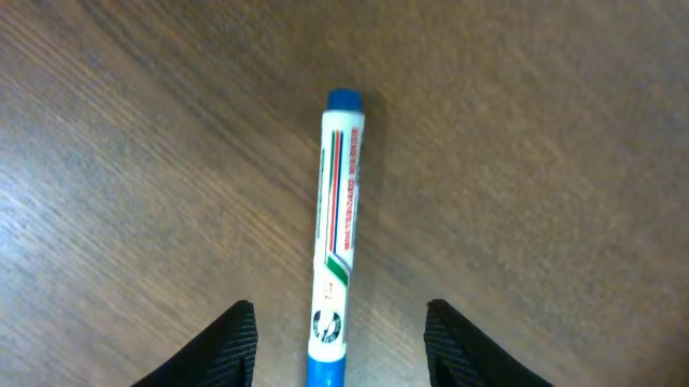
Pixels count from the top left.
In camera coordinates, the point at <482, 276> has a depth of 152 mm.
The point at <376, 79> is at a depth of 143 mm.
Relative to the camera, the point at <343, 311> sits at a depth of 131 mm.
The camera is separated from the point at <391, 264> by 147 mm.
